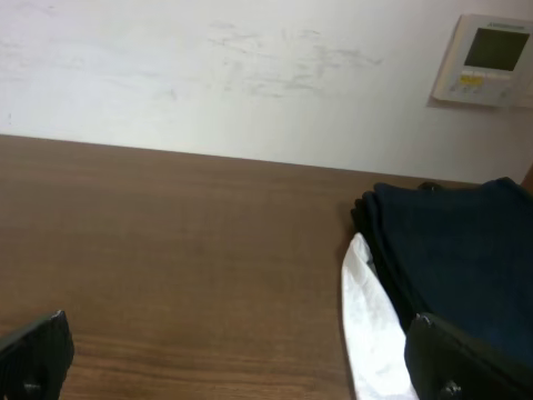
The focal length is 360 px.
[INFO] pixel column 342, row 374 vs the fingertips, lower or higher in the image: Lower.
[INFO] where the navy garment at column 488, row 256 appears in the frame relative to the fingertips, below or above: Above.
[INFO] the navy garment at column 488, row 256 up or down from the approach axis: Down.
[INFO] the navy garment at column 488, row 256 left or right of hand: Right.
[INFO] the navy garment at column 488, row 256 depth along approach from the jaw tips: 10.3 inches.
